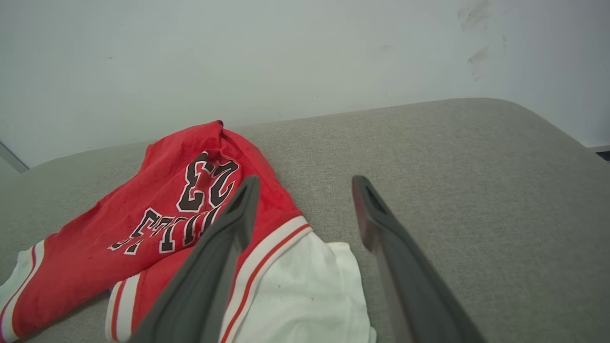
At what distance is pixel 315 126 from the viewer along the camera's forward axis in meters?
0.411

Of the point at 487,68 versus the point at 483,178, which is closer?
the point at 483,178

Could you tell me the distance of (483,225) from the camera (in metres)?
0.211

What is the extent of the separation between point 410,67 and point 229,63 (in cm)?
42.0

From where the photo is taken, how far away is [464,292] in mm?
173

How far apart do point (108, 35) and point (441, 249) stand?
29.64 inches

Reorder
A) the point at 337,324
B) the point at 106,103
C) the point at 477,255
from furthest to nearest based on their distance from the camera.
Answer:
1. the point at 106,103
2. the point at 477,255
3. the point at 337,324

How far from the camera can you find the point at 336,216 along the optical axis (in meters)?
0.238

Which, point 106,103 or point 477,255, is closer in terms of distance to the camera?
point 477,255

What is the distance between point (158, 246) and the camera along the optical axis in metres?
0.208

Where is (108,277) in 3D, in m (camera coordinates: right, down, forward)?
(-0.174, 0.097, 0.197)

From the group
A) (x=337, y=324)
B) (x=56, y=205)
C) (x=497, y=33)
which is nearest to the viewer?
(x=337, y=324)

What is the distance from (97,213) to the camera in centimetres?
28.6

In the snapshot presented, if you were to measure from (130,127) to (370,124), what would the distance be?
675mm

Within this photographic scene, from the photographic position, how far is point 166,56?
1.762 feet

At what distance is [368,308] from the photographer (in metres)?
0.176

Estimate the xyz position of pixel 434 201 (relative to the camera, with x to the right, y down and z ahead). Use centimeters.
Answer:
(13.4, 3.4, 23.8)

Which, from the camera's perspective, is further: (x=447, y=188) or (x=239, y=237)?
(x=447, y=188)

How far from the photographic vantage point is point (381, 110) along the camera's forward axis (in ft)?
1.412

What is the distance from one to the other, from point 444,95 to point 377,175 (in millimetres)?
432

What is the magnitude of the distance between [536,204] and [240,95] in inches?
22.90

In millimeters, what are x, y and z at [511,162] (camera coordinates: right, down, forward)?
(244, -7, 267)

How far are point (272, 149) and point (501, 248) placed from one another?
0.953 ft
